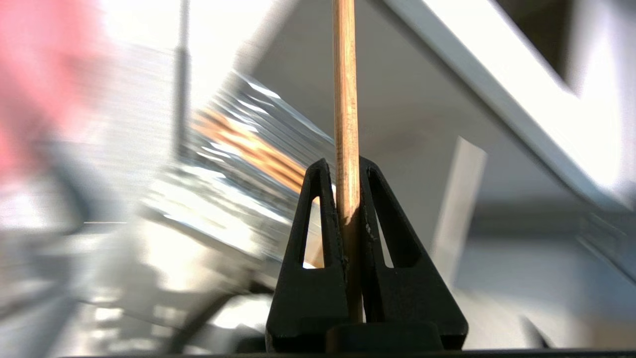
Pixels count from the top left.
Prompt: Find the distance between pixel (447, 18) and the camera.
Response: 379 mm

